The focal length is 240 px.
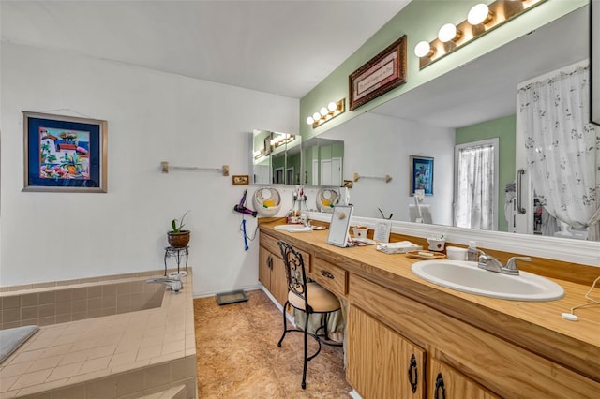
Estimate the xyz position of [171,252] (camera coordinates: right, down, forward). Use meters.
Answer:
(-1.46, 0.60, 2.70)

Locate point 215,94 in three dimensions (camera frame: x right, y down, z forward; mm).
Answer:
(-1044, -1298, 2945)

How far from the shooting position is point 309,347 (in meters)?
1.95

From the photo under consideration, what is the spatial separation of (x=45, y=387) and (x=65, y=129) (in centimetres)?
226

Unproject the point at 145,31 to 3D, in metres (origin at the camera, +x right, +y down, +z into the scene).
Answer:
(-1.33, -1.45, 2.07)

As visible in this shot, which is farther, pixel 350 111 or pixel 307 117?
pixel 307 117

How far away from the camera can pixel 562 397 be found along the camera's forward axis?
592 millimetres

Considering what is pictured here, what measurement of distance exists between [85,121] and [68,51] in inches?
26.3

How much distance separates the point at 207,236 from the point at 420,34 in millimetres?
2821

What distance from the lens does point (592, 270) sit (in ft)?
2.98

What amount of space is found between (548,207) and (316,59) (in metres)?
2.26

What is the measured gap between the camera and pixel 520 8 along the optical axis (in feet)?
3.83

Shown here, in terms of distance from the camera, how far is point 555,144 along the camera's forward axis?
1046mm

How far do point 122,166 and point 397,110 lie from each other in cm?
275

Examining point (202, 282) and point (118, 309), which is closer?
point (118, 309)

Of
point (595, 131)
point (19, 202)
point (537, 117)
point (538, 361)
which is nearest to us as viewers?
point (538, 361)

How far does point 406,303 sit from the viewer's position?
102cm

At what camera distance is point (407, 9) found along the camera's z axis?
1.76 metres

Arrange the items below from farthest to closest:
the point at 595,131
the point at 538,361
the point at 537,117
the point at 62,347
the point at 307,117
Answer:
the point at 307,117
the point at 62,347
the point at 537,117
the point at 595,131
the point at 538,361

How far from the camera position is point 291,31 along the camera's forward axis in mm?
2080

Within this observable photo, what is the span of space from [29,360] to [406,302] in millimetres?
2032

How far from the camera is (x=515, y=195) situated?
1181 millimetres

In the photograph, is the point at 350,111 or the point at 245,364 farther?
the point at 350,111
